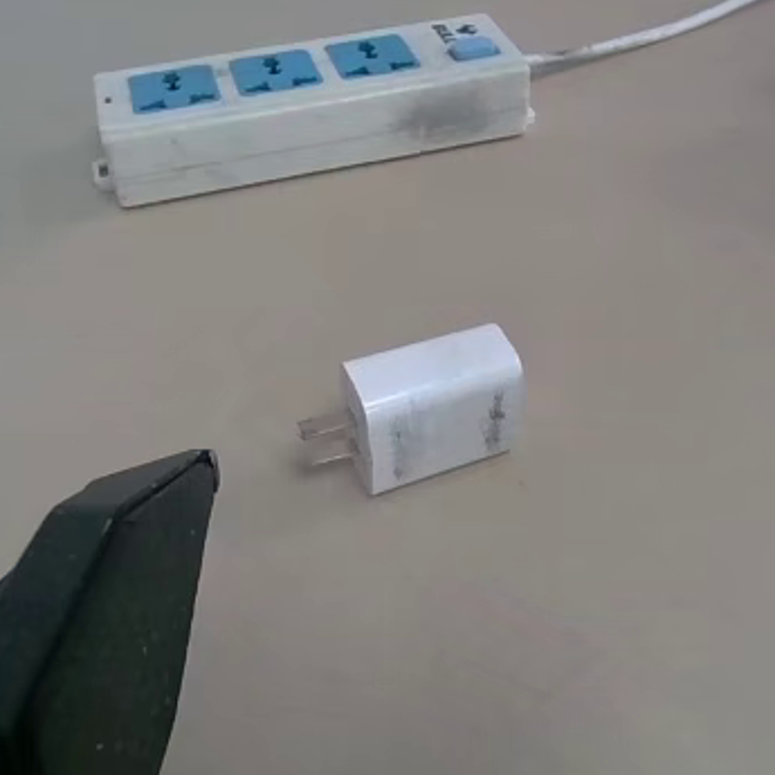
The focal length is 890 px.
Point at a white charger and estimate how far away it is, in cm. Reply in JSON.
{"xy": [436, 403], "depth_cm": 23.5}
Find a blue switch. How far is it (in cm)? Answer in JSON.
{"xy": [468, 48], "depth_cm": 36.4}
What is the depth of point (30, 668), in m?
0.061
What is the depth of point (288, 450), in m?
0.270
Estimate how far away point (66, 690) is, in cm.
6.3
